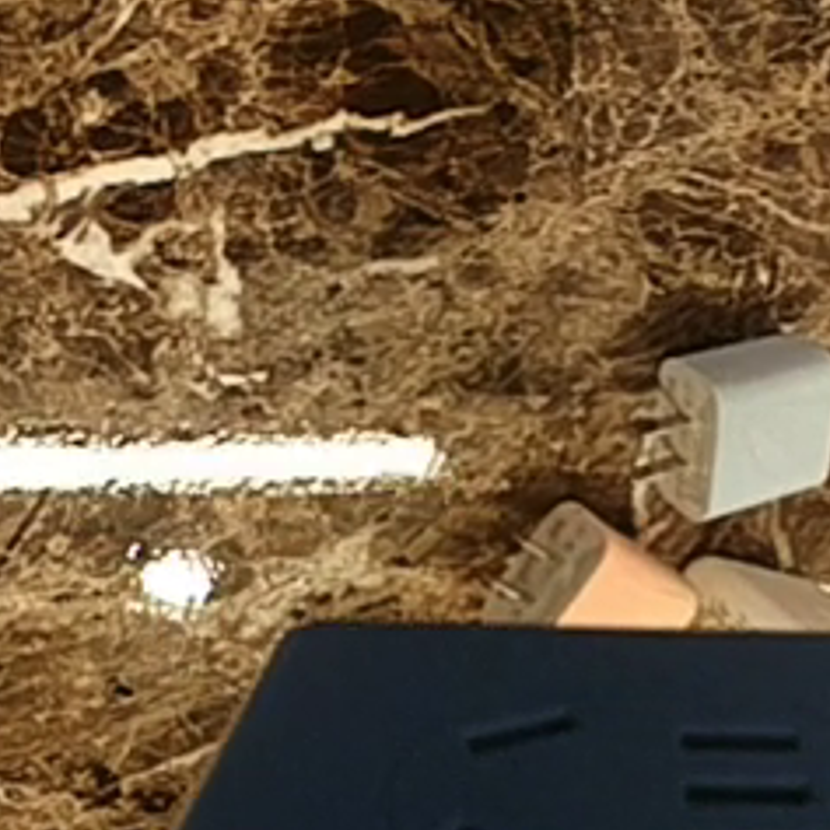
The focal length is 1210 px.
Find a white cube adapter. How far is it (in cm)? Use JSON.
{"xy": [747, 443], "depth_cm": 30.6}
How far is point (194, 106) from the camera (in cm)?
21.3
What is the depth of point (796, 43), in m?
0.282
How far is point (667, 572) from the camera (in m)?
0.323
